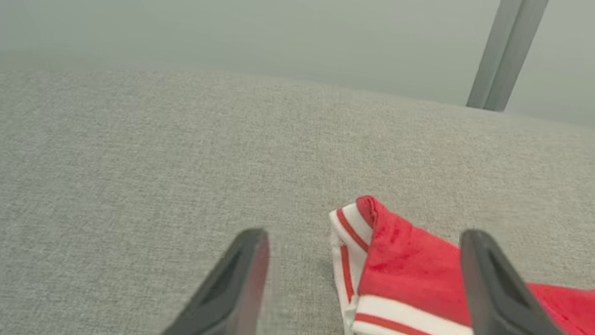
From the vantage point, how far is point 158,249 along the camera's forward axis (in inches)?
9.36

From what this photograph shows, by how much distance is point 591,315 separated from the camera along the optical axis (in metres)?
0.22

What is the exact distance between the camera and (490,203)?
0.30 metres

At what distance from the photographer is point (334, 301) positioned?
221mm

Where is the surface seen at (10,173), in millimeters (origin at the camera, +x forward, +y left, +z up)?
(278, 158, -4)

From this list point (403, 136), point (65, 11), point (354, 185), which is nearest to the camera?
point (354, 185)

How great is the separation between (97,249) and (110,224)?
18 millimetres

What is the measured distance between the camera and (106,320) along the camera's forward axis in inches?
7.97

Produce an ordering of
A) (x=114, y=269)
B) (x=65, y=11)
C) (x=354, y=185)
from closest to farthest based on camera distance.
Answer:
(x=114, y=269) → (x=354, y=185) → (x=65, y=11)

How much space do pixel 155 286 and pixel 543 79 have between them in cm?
67.9

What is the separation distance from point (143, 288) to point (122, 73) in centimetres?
23.3

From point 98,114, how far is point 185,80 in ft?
0.28

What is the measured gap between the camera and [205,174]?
11.48 inches

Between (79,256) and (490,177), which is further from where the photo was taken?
(490,177)

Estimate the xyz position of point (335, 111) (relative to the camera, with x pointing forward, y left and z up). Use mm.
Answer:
(388, -32, 44)

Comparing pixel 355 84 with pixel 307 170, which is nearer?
pixel 307 170

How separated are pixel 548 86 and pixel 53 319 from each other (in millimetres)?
725

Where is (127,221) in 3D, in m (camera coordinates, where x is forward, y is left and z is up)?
(0.253, 0.087, -0.028)

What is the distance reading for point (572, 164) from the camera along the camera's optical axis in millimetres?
361

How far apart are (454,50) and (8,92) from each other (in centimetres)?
56.7

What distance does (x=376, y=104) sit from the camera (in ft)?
1.36

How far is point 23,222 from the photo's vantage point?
246 mm

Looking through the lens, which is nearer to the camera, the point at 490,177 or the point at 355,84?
the point at 490,177
